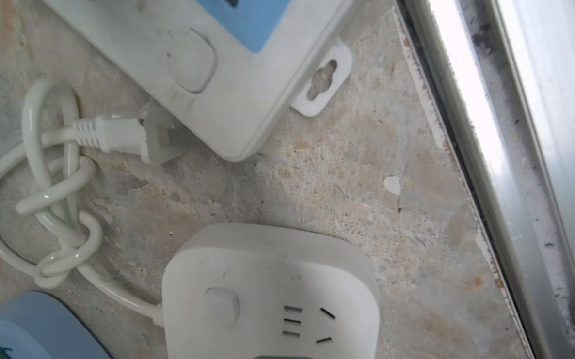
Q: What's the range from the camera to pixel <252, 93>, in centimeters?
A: 11.1 centimeters
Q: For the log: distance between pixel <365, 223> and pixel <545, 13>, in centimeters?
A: 8.9 centimeters
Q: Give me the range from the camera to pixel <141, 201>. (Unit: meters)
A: 0.163 meters
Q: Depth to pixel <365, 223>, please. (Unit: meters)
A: 0.147 meters
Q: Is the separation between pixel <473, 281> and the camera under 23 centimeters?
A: yes
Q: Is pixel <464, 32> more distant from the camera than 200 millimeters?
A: no
